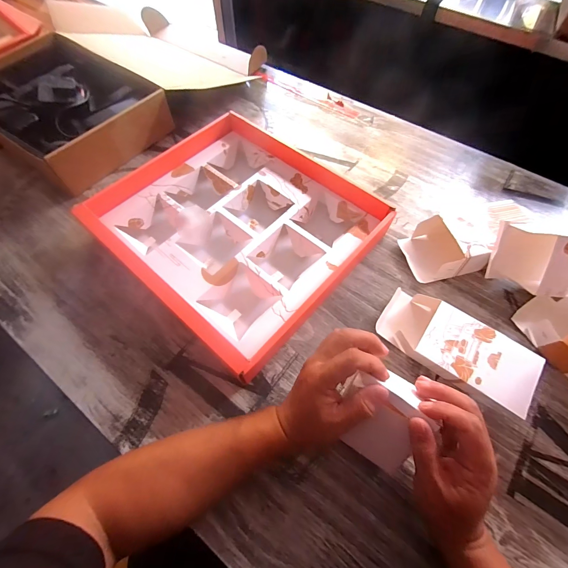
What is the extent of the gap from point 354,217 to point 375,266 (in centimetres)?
8.9

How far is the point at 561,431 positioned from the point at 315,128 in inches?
25.95

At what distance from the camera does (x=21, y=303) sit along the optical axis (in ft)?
1.533

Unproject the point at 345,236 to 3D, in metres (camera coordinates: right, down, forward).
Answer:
(0.096, -0.074, 0.479)

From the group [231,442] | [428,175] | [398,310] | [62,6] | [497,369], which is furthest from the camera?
[62,6]

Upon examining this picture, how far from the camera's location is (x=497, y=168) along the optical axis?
1.970 ft

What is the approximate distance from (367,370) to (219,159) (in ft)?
1.552

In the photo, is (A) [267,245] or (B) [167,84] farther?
(B) [167,84]

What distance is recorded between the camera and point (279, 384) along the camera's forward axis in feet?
1.341

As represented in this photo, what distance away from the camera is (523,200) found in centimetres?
56.3

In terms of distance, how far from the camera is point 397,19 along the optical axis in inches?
33.71

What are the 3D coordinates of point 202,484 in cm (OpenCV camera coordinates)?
(-8.2, 20.2, 30.9)

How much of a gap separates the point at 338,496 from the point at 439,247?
14.72 inches

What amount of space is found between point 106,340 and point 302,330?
281mm

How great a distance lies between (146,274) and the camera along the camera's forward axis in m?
0.412

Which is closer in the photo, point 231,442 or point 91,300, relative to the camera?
point 231,442

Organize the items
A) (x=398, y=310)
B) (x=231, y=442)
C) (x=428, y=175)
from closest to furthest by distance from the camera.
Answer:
(x=231, y=442) → (x=398, y=310) → (x=428, y=175)

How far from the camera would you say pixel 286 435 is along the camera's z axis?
32.2cm

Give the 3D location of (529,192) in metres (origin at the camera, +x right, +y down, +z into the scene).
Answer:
(0.463, -0.172, 0.578)

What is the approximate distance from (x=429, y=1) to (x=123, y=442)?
1146 millimetres

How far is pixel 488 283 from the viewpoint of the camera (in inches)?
19.18

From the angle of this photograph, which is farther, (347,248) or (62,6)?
(62,6)

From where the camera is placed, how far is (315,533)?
338mm
